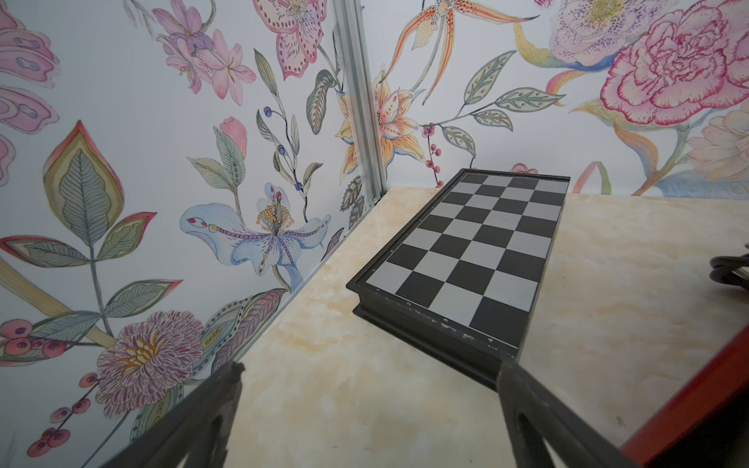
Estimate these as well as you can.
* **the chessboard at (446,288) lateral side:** Right.
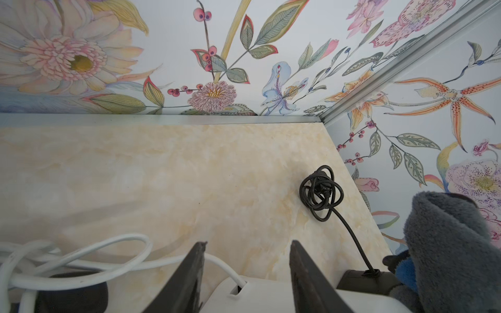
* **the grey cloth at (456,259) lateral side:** Right.
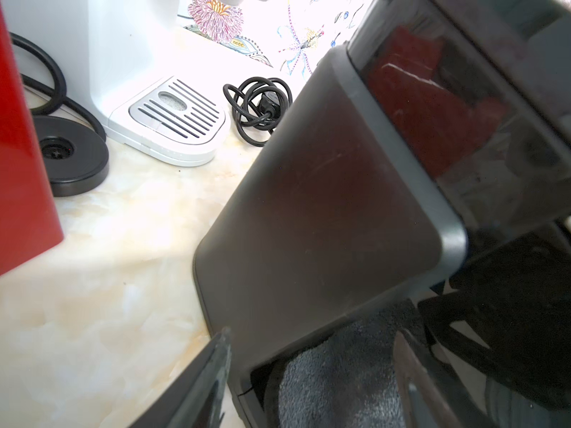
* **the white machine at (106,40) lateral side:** Left.
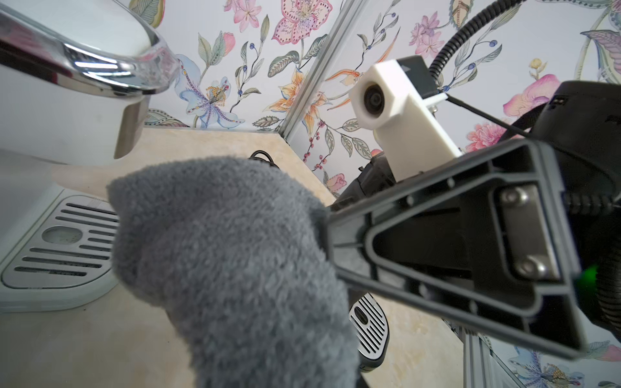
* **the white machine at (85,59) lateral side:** Left.
